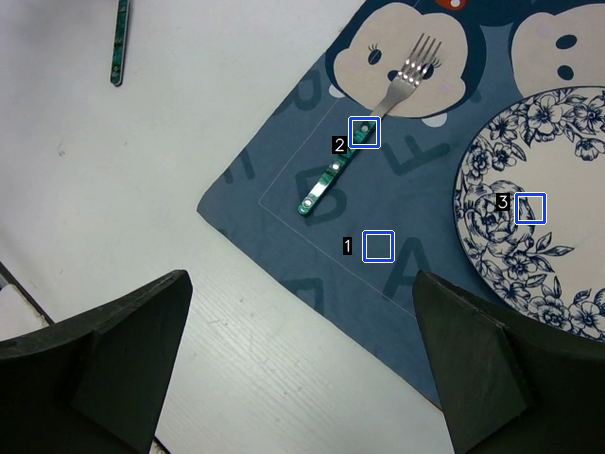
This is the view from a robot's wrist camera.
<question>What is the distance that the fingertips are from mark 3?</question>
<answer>26 cm</answer>
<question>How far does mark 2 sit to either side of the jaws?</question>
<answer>Right: 6 cm</answer>
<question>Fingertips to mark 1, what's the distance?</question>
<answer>21 cm</answer>
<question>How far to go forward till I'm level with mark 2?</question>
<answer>22 cm</answer>
